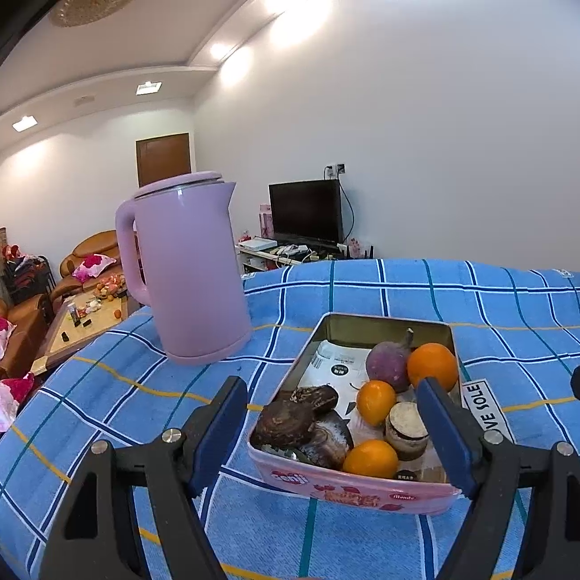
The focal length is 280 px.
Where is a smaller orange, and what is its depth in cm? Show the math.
Position in the image: (375, 402)
Endpoints: (363, 420), (386, 383)
Size in the image = √((386 - 363)² + (420 - 383)²) = 44 px
Real size ≈ 3.7 cm
Depth = focal length · real size / size in the image = 280 · 3.7 / 44 = 23.5 cm
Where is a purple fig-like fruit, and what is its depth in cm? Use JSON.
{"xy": [388, 364], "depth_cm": 24.3}
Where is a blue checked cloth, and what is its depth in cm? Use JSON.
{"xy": [528, 312], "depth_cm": 37.0}
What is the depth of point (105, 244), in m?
2.62
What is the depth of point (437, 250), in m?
1.48
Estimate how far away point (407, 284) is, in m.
0.41
